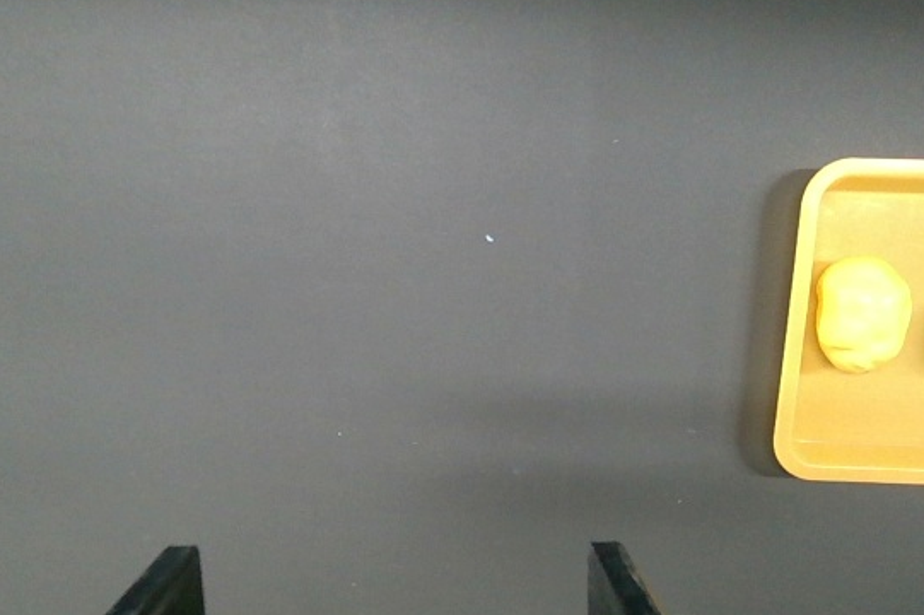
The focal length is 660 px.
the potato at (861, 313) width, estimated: 7 cm
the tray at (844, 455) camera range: 55 cm
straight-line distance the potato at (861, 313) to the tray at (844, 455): 13 cm
